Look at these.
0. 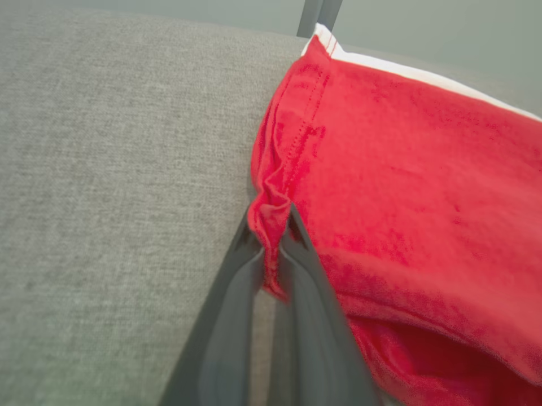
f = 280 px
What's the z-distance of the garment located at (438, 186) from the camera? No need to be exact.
It's roughly 120 millimeters from the lens.
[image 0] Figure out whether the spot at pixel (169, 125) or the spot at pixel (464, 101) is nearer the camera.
The nearer one is the spot at pixel (169, 125).
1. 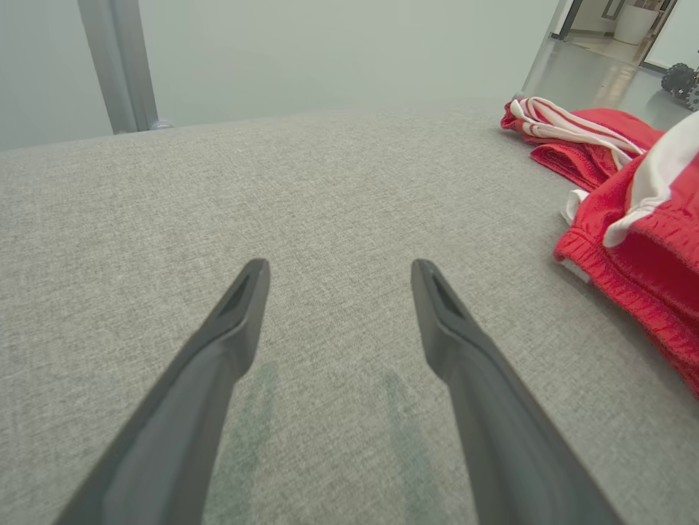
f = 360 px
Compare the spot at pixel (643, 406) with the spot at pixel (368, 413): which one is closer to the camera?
Should be the spot at pixel (368, 413).
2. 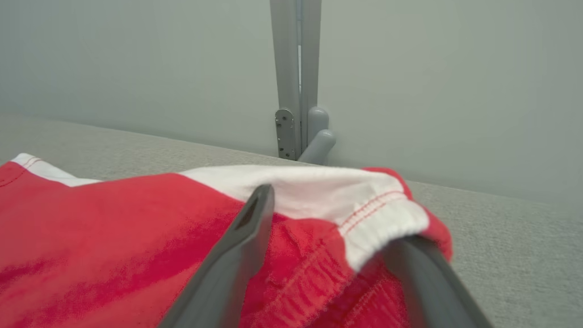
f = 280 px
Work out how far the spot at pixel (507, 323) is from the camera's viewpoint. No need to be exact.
Roughly 115 millimeters.
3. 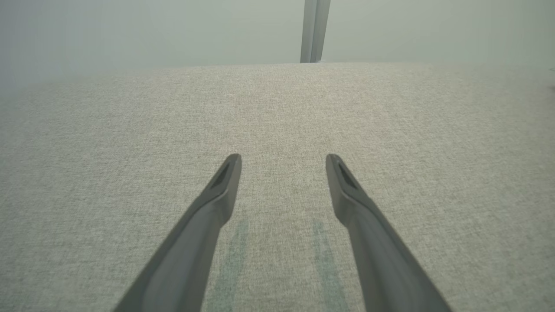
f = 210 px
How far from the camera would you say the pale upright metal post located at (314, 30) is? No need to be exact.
It's 583 millimeters away.
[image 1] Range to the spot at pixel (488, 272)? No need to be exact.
Roughly 190 millimeters.
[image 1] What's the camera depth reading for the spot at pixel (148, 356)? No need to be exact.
Approximately 117 millimeters.
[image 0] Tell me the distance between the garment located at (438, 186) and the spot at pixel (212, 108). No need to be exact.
Around 104 millimeters.
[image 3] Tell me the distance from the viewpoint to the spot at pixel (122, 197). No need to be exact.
Roughly 139 millimeters from the viewpoint.
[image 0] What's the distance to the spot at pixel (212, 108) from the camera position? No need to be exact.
The camera is 122 millimeters from the spot at pixel (212, 108).
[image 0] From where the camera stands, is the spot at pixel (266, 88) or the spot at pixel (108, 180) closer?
The spot at pixel (108, 180) is the nearer one.
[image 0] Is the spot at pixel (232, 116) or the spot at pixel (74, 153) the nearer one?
It looks like the spot at pixel (74, 153) is nearer.
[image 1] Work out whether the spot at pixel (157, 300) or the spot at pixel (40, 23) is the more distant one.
It would be the spot at pixel (40, 23).
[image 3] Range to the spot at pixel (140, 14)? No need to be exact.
I'd say 481 millimeters.
